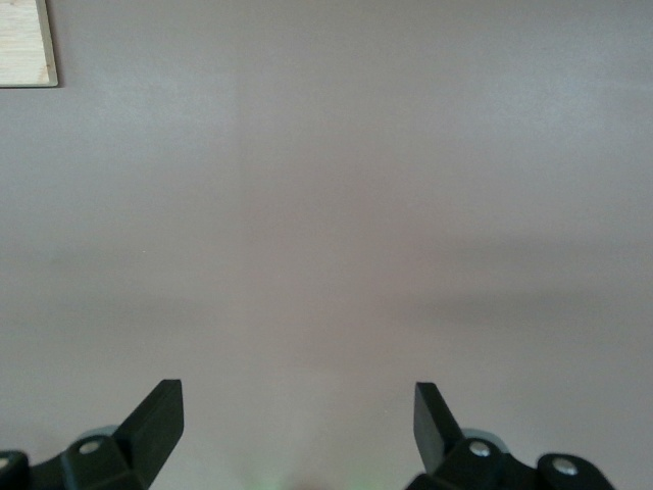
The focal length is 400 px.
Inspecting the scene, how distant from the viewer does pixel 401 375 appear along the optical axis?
594 millimetres

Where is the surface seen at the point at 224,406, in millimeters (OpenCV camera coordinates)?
(-162, 250, 613)

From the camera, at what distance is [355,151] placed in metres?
0.520

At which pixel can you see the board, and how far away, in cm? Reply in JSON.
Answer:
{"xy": [26, 41], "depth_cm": 48.8}

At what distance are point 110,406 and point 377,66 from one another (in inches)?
25.15

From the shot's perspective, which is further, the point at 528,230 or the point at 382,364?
the point at 382,364

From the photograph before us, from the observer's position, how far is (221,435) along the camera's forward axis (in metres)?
0.625

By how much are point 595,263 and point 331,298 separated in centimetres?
37.4

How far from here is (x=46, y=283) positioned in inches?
22.48

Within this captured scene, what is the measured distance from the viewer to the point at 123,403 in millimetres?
615

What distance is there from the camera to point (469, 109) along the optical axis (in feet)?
1.655

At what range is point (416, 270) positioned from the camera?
555 mm

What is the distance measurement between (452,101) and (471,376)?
15.55 inches

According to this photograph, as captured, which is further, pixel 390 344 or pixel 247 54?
pixel 390 344

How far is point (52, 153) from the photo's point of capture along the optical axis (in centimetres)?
52.8

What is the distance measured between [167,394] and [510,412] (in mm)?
612

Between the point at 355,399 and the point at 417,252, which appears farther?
the point at 355,399

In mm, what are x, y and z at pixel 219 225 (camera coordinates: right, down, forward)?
(-151, -30, 546)
